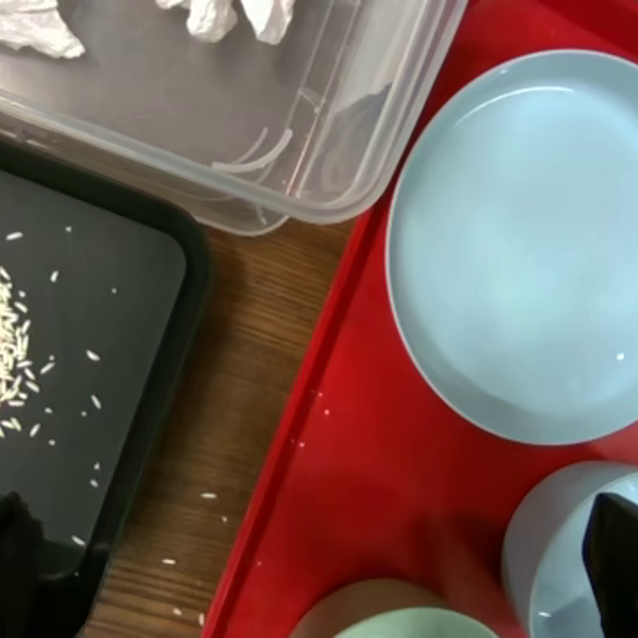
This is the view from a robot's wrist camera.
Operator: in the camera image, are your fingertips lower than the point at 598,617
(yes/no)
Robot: no
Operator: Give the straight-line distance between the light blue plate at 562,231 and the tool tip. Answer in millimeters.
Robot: 243
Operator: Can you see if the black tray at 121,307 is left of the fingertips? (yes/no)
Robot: yes
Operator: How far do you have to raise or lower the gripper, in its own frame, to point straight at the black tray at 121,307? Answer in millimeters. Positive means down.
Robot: 33
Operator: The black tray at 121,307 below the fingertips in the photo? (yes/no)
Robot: no
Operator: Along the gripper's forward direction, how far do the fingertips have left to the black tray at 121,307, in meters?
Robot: 0.156
